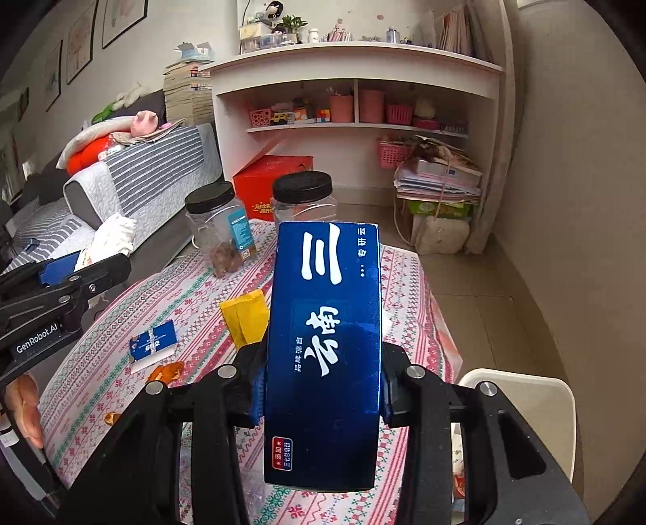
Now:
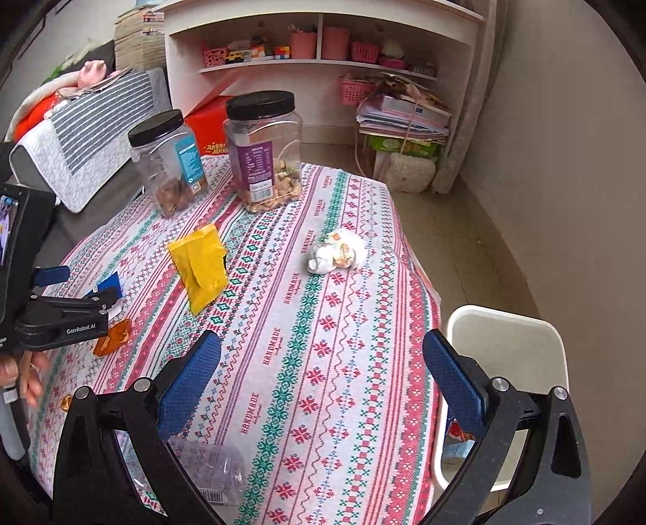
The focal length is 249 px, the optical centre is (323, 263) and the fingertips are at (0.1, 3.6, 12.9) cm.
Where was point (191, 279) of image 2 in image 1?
[240, 337]
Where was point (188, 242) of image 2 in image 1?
[238, 303]
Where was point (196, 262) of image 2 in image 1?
[244, 323]
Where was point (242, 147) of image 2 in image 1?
[287, 223]
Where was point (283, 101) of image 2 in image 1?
[322, 187]
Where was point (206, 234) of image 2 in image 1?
[254, 298]
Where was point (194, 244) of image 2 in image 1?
[243, 305]
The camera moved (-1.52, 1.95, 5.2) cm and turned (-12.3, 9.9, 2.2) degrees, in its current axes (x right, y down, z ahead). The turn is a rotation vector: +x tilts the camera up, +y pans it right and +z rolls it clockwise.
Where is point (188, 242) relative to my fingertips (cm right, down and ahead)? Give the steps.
Match in image 1: (238, 303)
Lens distortion: too large to triangulate
Depth ≈ 29.8 cm
Right of the camera ≈ -18.1 cm
Down from the camera ≈ -2.8 cm
From the fingertips = (right, down, depth) - fingertips = (-18.1, -2.8, 29.8) - (0.1, 3.6, 12.9) = (-18.2, -6.4, 16.9) cm
Is that point where the fingertips would close? no
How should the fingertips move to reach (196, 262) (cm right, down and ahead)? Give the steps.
Match in image 1: (244, 323)
Lens distortion: too large to triangulate
Depth ≈ 26.6 cm
Right of the camera ≈ -15.0 cm
Down from the camera ≈ -0.1 cm
From the fingertips = (right, down, depth) - fingertips = (-15.0, -0.1, 26.6) - (0.1, 3.6, 12.9) = (-15.1, -3.7, 13.7) cm
Is that point where the fingertips would close? no
